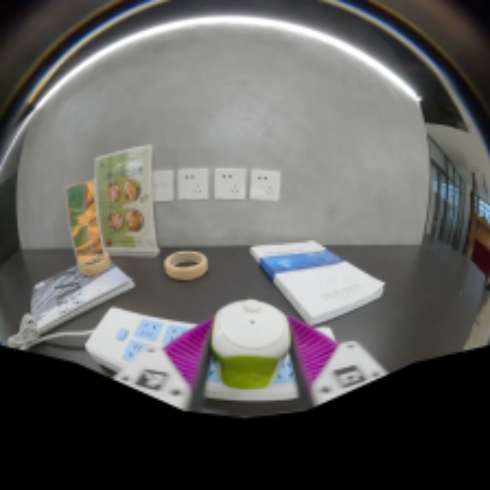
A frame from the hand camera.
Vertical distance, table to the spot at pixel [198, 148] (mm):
293
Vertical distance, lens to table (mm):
220
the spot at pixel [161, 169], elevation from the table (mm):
238
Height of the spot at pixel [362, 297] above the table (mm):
21
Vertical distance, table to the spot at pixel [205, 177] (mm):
209
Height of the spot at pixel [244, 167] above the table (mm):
238
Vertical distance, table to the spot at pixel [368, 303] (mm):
0
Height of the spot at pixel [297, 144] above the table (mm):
323
